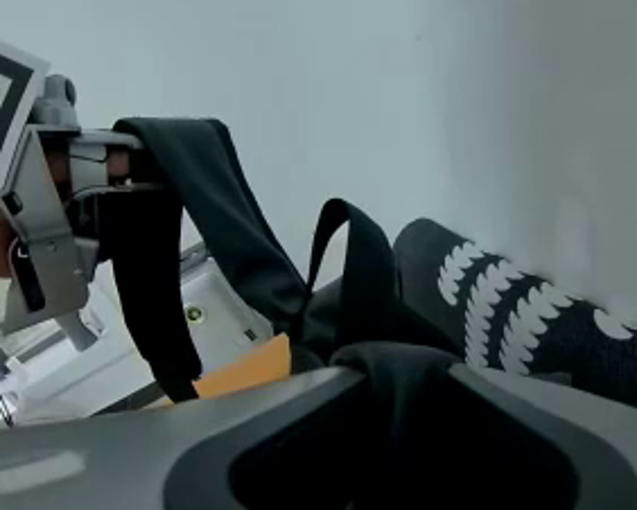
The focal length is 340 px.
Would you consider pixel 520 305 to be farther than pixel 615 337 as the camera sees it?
Yes

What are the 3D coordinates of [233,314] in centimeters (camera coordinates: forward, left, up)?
(123.5, 29.8, -20.9)

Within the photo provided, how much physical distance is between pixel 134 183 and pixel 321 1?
1.571 feet

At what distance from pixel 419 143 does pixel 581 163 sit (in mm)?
261

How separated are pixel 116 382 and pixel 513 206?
171.4cm

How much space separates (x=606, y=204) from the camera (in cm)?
19.9

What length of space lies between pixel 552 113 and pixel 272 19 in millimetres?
774

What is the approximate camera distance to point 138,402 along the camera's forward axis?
4.887ft

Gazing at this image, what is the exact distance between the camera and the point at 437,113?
0.363 metres

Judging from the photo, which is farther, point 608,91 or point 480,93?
point 480,93

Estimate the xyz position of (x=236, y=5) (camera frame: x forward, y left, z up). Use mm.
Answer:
(841, 271, 684)

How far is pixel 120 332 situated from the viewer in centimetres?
139.9

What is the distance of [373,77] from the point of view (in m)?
0.466

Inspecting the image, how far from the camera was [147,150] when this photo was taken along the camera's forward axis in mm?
204

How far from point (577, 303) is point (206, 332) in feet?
3.842

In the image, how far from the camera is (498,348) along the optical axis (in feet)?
1.172

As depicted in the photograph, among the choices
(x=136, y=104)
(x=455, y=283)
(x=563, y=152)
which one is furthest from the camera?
(x=136, y=104)

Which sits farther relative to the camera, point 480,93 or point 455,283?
point 455,283

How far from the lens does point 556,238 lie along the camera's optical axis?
0.898ft

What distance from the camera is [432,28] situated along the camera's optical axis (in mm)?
288

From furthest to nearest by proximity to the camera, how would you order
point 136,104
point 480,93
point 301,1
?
point 136,104
point 301,1
point 480,93

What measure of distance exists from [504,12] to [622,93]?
4.52 inches

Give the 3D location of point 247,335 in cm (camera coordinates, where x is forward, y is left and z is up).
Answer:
(127.0, 26.0, -28.8)
